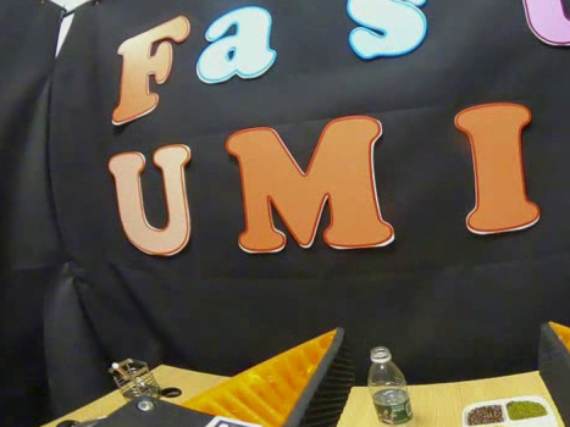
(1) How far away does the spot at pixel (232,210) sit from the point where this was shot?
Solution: It's roughly 93.3 cm from the lens.
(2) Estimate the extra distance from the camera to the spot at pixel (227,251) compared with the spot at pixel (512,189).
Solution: My estimate is 24.4 cm.
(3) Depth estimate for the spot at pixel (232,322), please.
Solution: The spot at pixel (232,322) sits about 96.6 cm away.
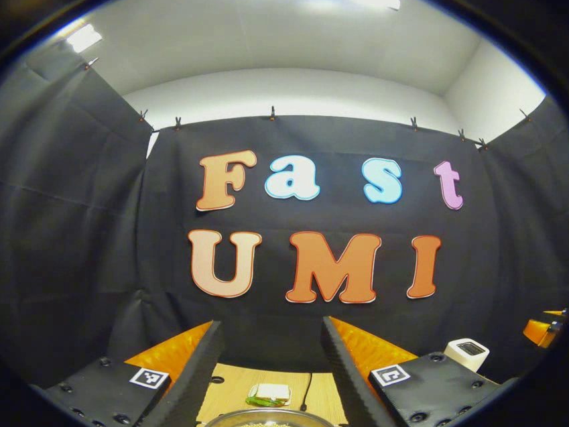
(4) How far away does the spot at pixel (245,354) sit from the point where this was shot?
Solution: It's roughly 71.2 cm from the lens.
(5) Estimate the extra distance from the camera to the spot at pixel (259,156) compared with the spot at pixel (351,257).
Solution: My estimate is 17.1 cm.
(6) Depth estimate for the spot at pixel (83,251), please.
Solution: The spot at pixel (83,251) sits about 50.1 cm away.
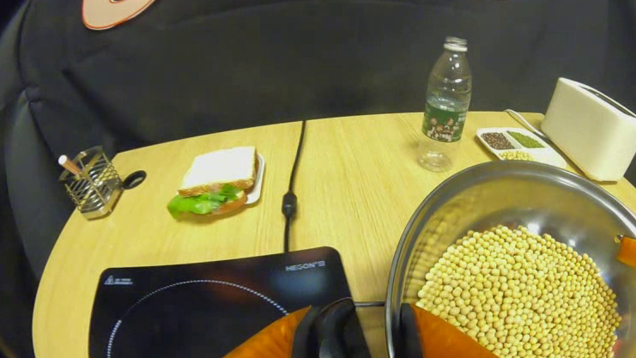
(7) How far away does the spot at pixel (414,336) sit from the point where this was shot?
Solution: It's roughly 9.1 cm from the lens.
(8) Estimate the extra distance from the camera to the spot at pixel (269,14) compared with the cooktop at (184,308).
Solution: My estimate is 27.0 cm.
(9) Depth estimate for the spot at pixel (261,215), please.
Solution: The spot at pixel (261,215) sits about 35.4 cm away.
